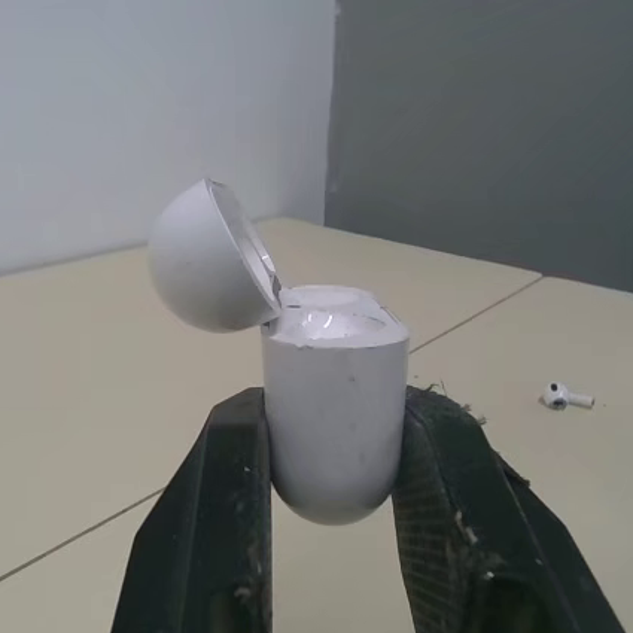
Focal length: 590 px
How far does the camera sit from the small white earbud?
346 mm
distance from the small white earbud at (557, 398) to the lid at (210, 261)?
323 mm
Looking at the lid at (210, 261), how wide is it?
16 mm
